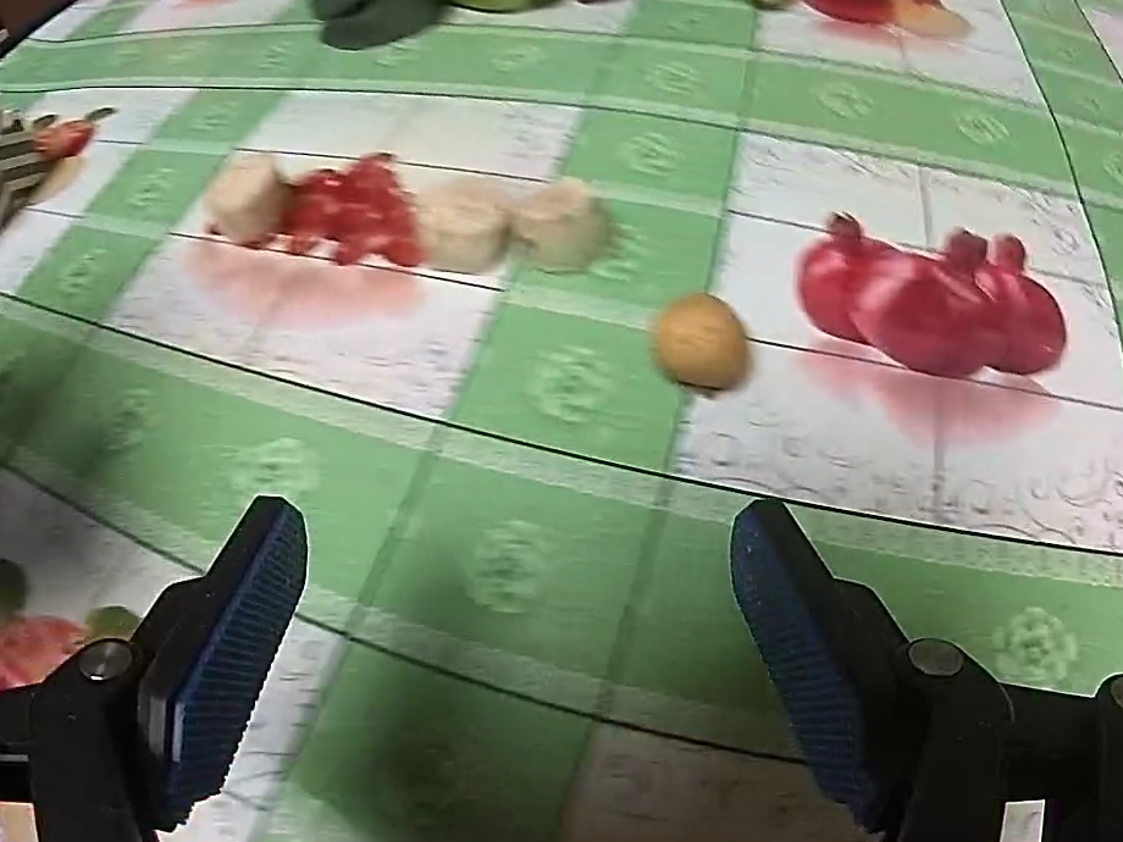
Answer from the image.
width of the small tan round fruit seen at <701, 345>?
Close to 2.4cm.
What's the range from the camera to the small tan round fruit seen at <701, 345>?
Somewhere near 17.6cm.
